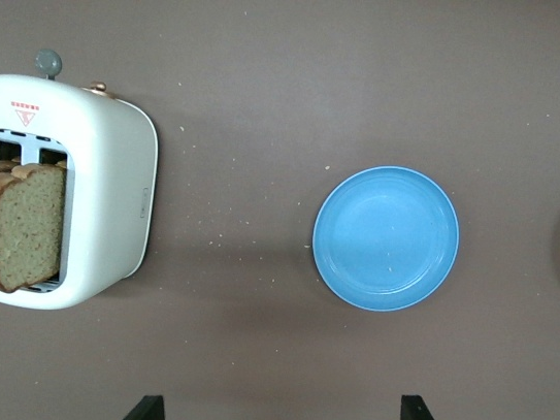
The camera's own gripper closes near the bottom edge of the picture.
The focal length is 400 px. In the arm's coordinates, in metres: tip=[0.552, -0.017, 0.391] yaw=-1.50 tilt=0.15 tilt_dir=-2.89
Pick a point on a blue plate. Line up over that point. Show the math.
Blue plate: at (386, 237)
Where the gripper would land: (294, 228)
Error right in the image ≈ 0.127 m
Error up in the image ≈ -0.014 m
Image right, in the arm's axes = (cos(yaw), sin(yaw)) = (cos(-1.50), sin(-1.50)) = (0.071, -0.997)
Image up, in the arm's axes = (-sin(yaw), cos(yaw)) = (0.997, 0.071)
Move = error right * image right + error up * image up = 0.127 * (0.071, -0.997) + (-0.014) * (0.997, 0.071) = (-0.005, -0.128) m
Goal = tip + move = (0.552, -0.017) + (-0.005, -0.128) = (0.547, -0.145) m
Distance to move = sqrt((-0.005)^2 + (-0.128)^2) = 0.128 m
Lined up before the move (within 0.02 m)? 0.128 >= 0.02, so no
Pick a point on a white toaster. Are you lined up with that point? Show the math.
White toaster: at (111, 186)
Where the gripper would land: (294, 228)
Error right in the image ≈ -0.181 m
Error up in the image ≈ 0.072 m
Image right, in the arm's axes = (cos(yaw), sin(yaw)) = (cos(-1.50), sin(-1.50)) = (0.071, -0.997)
Image up, in the arm's axes = (-sin(yaw), cos(yaw)) = (0.997, 0.071)
Move = error right * image right + error up * image up = -0.181 * (0.071, -0.997) + 0.072 * (0.997, 0.071) = (0.059, 0.186) m
Goal = tip + move = (0.552, -0.017) + (0.059, 0.186) = (0.611, 0.169) m
Distance to move = sqrt(0.059^2 + 0.186^2) = 0.195 m
Lined up (within 0.02 m)? 0.195 >= 0.02, so no
